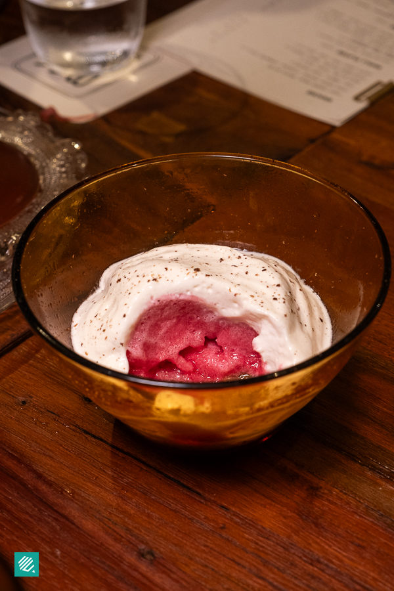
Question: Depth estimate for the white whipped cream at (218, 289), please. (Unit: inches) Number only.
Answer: 12.1

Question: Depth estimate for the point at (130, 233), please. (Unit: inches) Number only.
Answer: 14.0

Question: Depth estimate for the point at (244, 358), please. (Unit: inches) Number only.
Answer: 12.1

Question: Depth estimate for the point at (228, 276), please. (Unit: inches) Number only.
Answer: 12.4

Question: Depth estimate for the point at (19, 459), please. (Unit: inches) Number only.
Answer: 12.0

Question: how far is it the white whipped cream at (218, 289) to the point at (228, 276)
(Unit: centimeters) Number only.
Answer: 1.0

